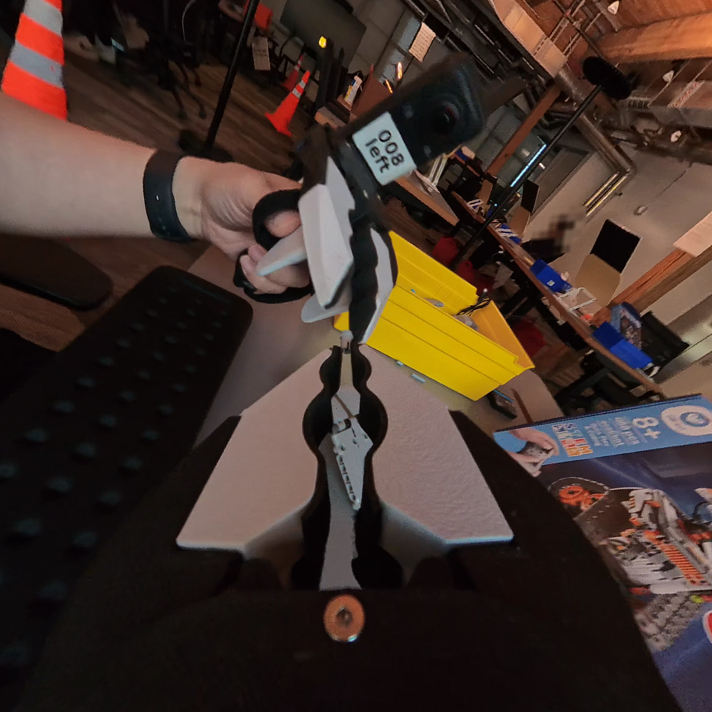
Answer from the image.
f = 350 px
In the actual world, the spot at pixel x=491, y=102 is how far from the spot at pixel x=574, y=357 in cm? Return JSON. -> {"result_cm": 284}
In the actual world, the spot at pixel x=25, y=330 is how far from the spot at pixel x=94, y=14 in cm? Return JSON. -> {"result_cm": 291}
In the actual world, the spot at pixel x=664, y=85 is how far from the spot at pixel x=1, y=378 in cm? Return JSON. -> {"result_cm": 691}
Answer this for the image: the spot at pixel x=1, y=378 closer to the camera than the spot at pixel x=25, y=330? Return JSON. -> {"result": true}
So how far away from us is the spot at pixel x=491, y=102 in this picture in cm? Return JSON. -> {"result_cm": 132}
Give the depth of the spot at pixel x=574, y=357 relative to the camera. [cm] Return JSON. -> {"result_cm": 343}
Estimate the distance from the camera to the spot at pixel x=29, y=667. [cm] Return JSON. -> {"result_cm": 12}
Is the camera closer to the spot at pixel x=664, y=85 than to the spot at pixel x=94, y=14? Return JSON. -> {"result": false}
